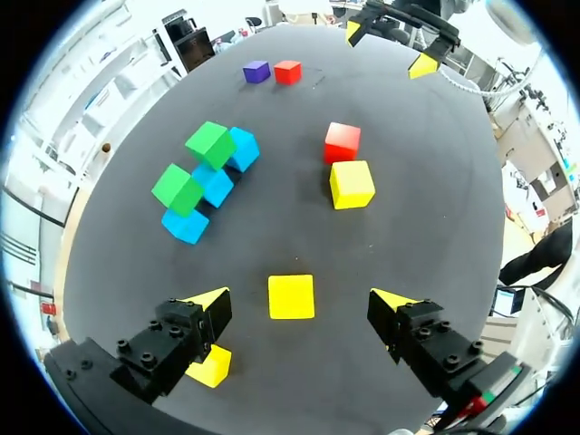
Query: From the viewpoint of this shot, is the spot at (318,129) under 10 inches away? Reply YES or NO.
Result: YES.
Query: From the viewpoint of this shot, is the spot at (449,275) under 3.6 inches away? Reply YES or NO.
Result: NO.
Query: From the viewpoint of this shot, is the spot at (337,248) under 8 inches away? Reply YES or NO.
Result: YES.
Query: From the viewpoint of this shot, is the spot at (434,132) under 4 inches away? Reply YES or NO.
Result: NO.
Query: From the viewpoint of this shot, is the spot at (227,82) under 5 inches away? Reply YES or NO.
Result: NO.
Query: From the viewpoint of this shot, is the spot at (178,232) under 10 inches away? Reply YES or NO.
Result: YES.
